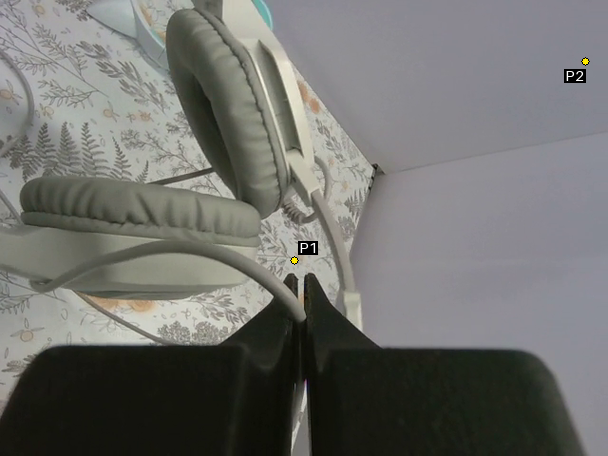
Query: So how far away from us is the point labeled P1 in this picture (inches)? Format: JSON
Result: {"estimate_in": 23.9}
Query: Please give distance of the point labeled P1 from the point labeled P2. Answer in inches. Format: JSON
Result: {"estimate_in": 20.4}
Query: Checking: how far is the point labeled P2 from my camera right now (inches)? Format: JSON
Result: {"estimate_in": 20.9}
